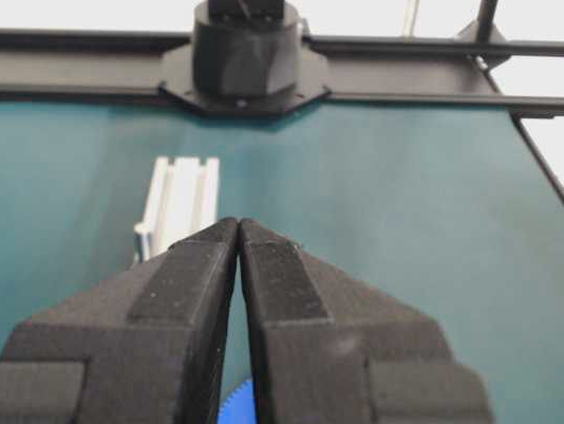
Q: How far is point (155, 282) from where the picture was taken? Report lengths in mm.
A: 114 mm
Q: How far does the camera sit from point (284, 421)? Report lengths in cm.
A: 8.5 cm
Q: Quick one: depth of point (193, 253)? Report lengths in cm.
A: 13.1 cm
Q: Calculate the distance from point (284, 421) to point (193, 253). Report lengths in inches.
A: 2.1 in
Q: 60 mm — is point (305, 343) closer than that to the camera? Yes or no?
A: no
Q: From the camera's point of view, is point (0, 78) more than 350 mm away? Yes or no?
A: yes
